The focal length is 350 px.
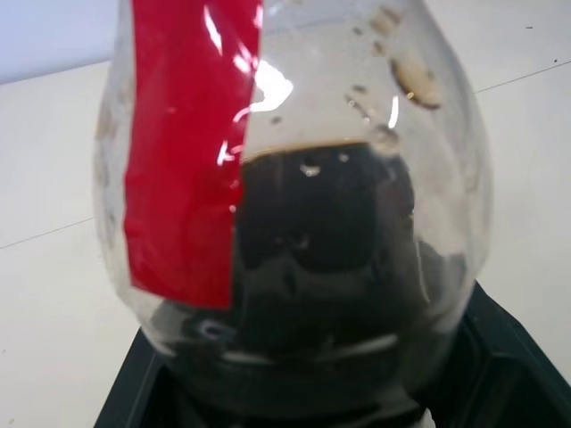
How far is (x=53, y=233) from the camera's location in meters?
0.214

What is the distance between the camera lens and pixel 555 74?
11.43 inches

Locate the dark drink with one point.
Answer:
(322,259)

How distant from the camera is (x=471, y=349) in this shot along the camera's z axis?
0.216 feet

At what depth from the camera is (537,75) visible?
0.953 feet

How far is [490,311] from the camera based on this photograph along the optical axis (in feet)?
0.236

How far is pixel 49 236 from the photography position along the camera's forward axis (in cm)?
21.2
